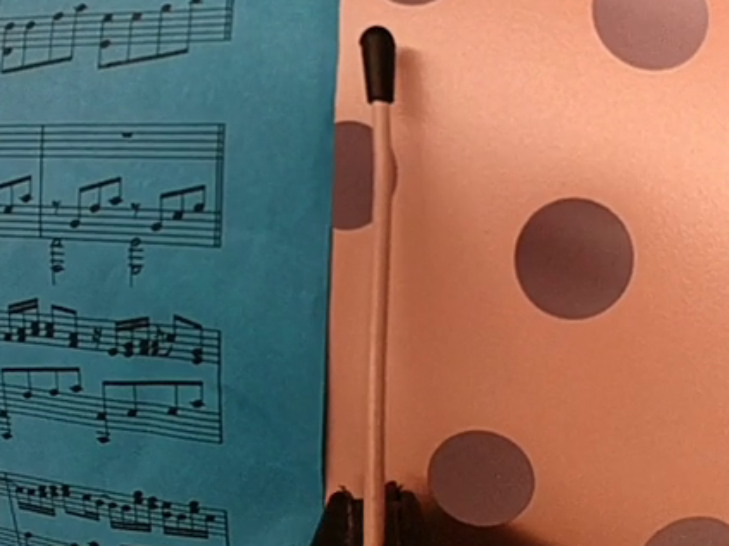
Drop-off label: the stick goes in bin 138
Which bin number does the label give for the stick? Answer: bin 138
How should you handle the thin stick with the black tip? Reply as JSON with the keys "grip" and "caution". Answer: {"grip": "hold it gently around the shaft", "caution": "avoid bending it or squeezing too hard"}
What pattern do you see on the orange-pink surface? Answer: It has large, dark, round polka dots.
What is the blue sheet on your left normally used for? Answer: reading and playing music
